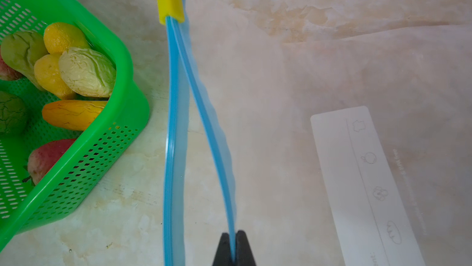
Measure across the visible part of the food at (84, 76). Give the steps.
Actual size ≈ 5.9 cm
Edge pixels: (80, 94), (92, 50)
Size in the image = √((92 − 80)² + (94 − 50)²) = 46 px
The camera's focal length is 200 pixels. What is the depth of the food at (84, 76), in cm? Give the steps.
Depth = focal length × actual size ÷ size in the image = 200 × 5.9 ÷ 46 = 25.7 cm
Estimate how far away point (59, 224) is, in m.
0.281
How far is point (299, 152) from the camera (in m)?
0.237
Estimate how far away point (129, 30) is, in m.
0.357
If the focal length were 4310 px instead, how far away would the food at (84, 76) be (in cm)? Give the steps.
Depth = focal length × actual size ÷ size in the image = 4310 × 5.9 ÷ 46 = 552.8 cm
